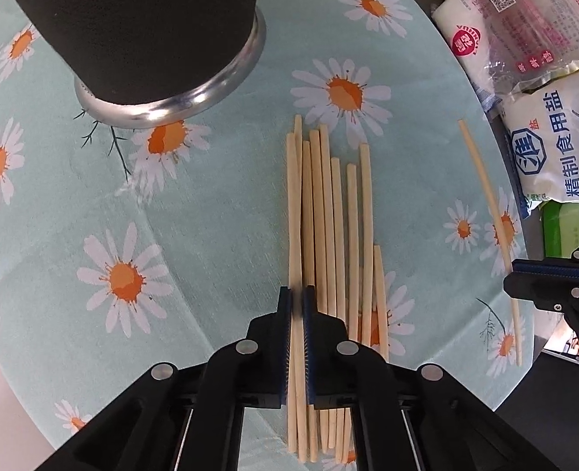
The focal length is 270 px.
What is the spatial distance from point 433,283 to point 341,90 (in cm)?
12.9

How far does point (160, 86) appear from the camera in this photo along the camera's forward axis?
0.099 meters

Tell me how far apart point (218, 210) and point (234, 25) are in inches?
3.46

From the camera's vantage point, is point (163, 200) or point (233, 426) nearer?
point (233, 426)

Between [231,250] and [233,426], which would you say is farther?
[231,250]

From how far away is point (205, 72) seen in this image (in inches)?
4.26

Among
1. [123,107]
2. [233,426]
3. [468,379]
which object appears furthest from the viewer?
[468,379]

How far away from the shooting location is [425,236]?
0.149 metres

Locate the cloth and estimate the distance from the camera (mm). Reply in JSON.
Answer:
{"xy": [77, 197], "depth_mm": 110}

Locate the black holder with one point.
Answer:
(143, 12)

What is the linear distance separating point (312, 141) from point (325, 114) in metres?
0.019

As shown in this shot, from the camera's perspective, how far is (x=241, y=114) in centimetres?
12.8

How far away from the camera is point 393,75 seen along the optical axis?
14.6 cm

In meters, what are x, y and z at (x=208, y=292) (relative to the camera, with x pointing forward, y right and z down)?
(0.125, -0.039, 0.028)

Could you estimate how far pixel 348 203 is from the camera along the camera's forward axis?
0.453ft

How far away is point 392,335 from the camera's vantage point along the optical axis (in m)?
0.146

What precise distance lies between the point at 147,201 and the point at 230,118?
58 mm

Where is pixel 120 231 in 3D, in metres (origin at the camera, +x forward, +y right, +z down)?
(0.116, -0.084, -0.001)

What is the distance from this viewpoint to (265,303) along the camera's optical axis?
131mm
